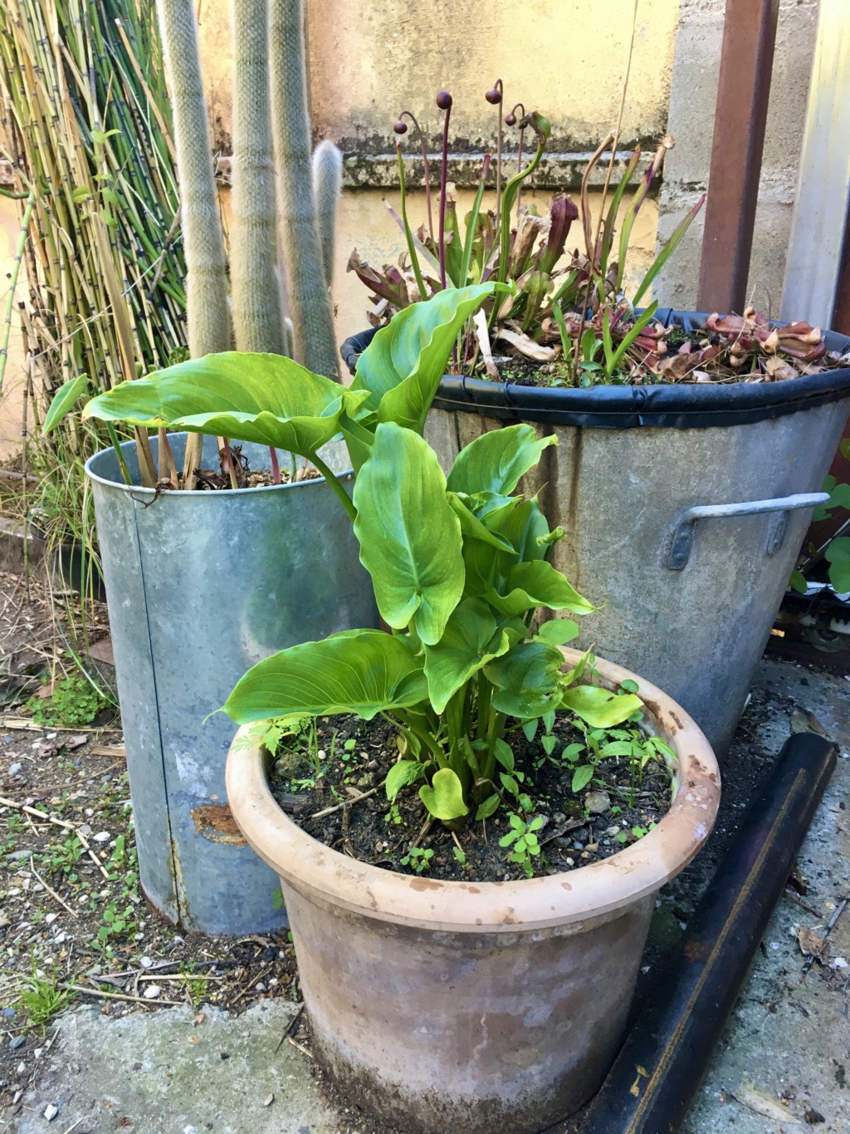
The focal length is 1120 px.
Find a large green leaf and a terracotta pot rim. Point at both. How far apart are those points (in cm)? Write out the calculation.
Large green leaf: pixel (235, 400), depth ≈ 83.3 cm
Terracotta pot rim: pixel (492, 896), depth ≈ 82.1 cm
Difference across the image ≈ 41.3 cm
Depth difference = 83.3 − 82.1 = 1.2 cm
Distance = √(difference across the image² + depth difference²) = √(41.3² + 1.2²) = 41.3 cm
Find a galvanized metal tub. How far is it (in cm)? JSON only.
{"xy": [202, 648], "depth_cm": 108.3}
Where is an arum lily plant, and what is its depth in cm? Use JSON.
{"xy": [410, 558], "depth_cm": 83.1}
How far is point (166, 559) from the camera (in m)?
1.05
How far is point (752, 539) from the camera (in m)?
1.22
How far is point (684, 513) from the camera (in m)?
1.16
